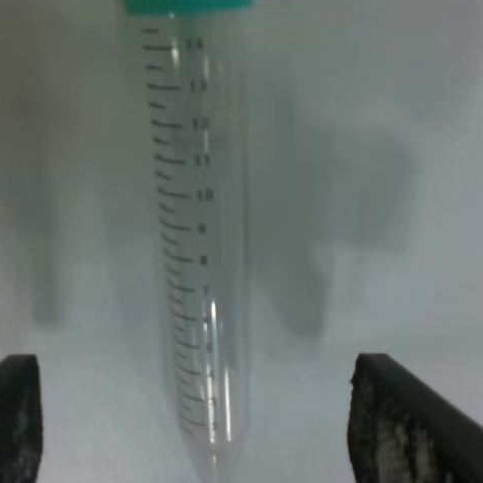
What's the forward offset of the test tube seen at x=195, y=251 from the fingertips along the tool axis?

2.9 centimetres.

